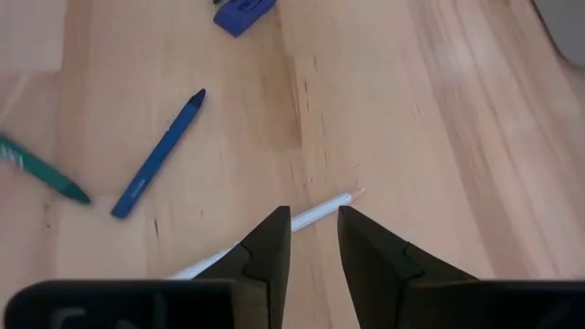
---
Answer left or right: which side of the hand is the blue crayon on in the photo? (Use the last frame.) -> left
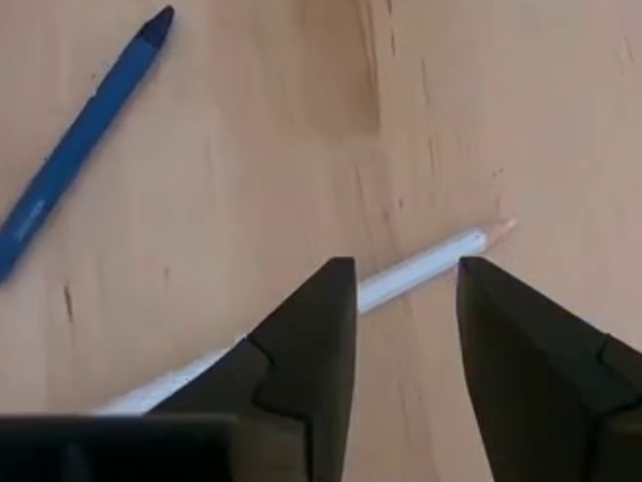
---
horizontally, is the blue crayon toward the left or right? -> left
